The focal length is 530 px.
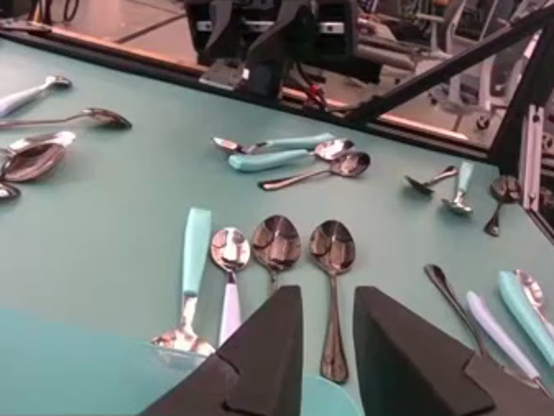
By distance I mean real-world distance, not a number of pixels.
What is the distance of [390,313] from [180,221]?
35.5cm

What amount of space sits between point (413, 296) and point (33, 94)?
1.461 feet

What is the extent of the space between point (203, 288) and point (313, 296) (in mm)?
80

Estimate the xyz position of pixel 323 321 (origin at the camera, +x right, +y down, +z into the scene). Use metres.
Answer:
(0.031, 0.077, 0.362)

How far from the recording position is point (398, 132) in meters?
0.771

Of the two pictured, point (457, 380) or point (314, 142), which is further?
point (314, 142)

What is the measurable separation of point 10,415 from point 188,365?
7.6 centimetres

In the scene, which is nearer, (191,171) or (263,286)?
(263,286)

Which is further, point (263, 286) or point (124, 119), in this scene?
point (124, 119)

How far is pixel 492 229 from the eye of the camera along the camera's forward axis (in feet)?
1.862

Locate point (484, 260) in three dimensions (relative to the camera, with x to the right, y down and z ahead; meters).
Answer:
(0.197, 0.050, 0.503)

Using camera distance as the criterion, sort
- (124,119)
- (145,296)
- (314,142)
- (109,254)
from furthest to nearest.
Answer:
(314,142) > (124,119) > (109,254) > (145,296)

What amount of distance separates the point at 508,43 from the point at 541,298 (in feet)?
1.281

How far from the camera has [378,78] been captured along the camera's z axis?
3.668 feet

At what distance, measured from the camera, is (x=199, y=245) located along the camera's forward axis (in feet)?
1.284

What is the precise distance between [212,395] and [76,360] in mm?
170

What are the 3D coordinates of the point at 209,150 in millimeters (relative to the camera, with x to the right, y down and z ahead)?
(-72, -61, 569)

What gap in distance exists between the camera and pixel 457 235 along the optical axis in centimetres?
53.7

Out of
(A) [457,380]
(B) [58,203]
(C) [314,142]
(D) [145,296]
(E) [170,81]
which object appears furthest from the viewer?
(E) [170,81]

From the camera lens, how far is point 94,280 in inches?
13.44

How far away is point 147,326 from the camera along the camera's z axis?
31.6 centimetres

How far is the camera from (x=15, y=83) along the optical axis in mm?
606

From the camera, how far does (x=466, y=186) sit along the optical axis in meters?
0.661
